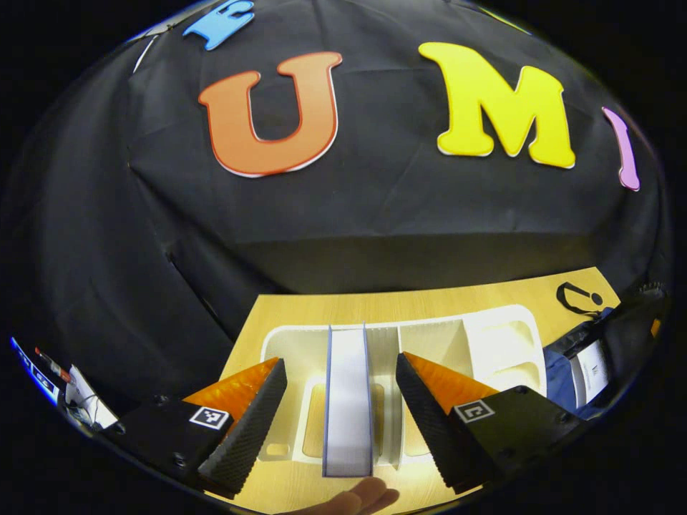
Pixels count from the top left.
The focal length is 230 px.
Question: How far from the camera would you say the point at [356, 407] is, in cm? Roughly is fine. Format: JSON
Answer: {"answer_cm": 12}

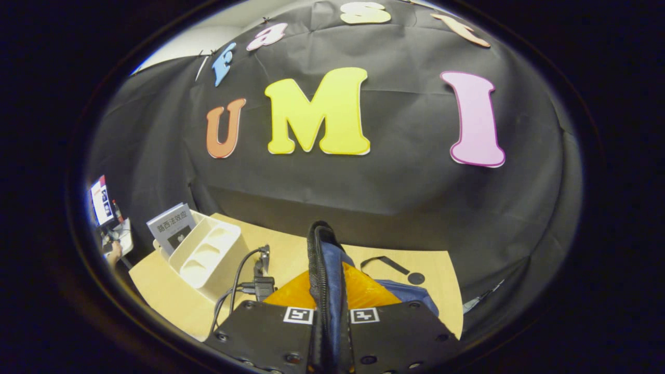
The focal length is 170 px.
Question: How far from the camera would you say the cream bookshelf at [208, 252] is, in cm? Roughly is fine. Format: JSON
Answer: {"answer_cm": 30}

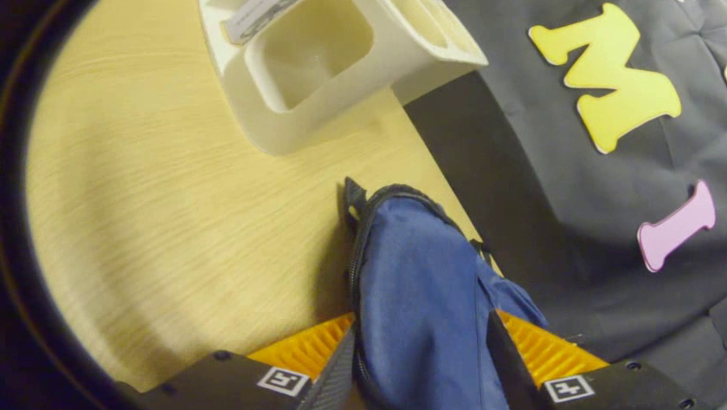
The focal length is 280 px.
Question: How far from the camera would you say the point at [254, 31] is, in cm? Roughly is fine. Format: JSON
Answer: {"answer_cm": 18}

